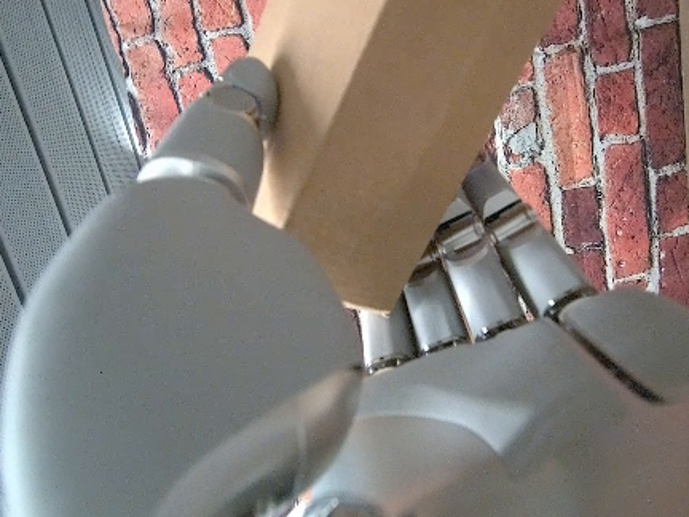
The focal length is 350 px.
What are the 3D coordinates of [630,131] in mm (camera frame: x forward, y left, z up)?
(468, -421, 172)

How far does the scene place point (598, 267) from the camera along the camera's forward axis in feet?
1.70

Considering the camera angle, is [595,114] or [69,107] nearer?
[595,114]

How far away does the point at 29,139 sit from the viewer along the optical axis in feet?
4.13

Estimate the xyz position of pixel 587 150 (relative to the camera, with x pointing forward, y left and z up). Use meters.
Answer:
(0.485, -0.365, 0.149)

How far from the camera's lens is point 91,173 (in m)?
1.42

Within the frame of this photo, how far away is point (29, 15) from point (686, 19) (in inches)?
70.87

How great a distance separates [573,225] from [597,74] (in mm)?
203

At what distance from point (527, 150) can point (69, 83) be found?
5.229ft

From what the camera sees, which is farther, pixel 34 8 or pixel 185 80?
pixel 34 8

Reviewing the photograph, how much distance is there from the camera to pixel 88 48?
4.936 feet

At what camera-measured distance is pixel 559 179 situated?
19.82 inches

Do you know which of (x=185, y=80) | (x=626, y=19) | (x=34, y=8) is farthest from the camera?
(x=34, y=8)

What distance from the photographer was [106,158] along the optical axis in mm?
1490

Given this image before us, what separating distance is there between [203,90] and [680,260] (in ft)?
2.60

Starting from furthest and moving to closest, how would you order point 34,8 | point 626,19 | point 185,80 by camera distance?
point 34,8 → point 185,80 → point 626,19

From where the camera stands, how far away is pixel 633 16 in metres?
0.45

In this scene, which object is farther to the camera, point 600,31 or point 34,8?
point 34,8

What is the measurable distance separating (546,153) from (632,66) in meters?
0.16

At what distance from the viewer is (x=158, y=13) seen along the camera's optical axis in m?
0.59

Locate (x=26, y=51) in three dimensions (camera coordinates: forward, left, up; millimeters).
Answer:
(1295, 1006, 612)

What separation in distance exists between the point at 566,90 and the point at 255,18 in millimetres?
474

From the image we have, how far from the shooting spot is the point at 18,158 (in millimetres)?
1221
